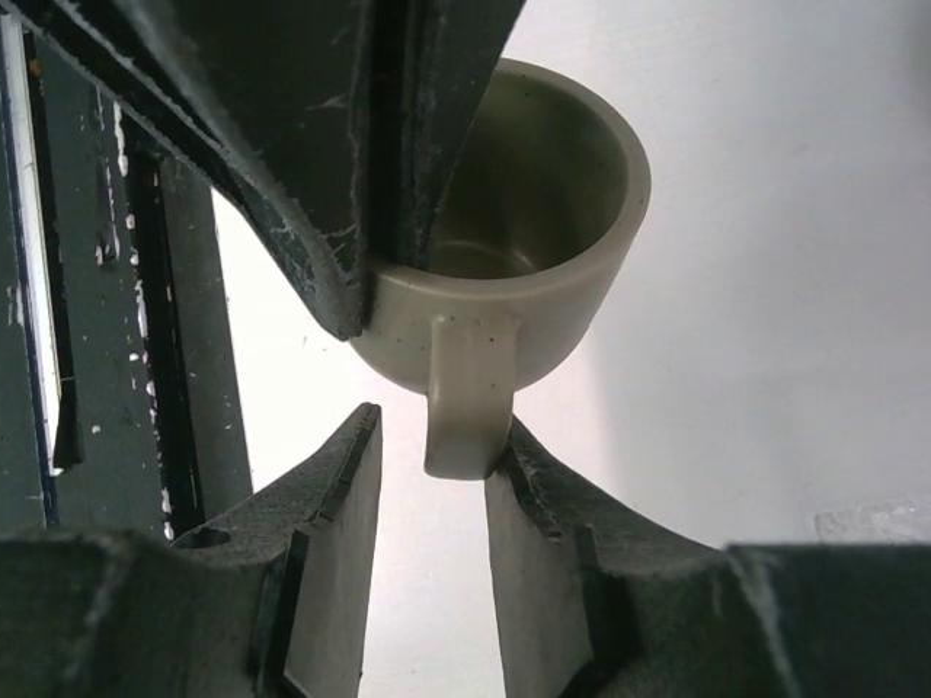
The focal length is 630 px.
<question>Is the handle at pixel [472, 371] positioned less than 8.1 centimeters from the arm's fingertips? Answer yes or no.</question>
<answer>Yes</answer>
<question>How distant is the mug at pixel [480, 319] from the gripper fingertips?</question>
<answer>Approximately 2.0 inches</answer>
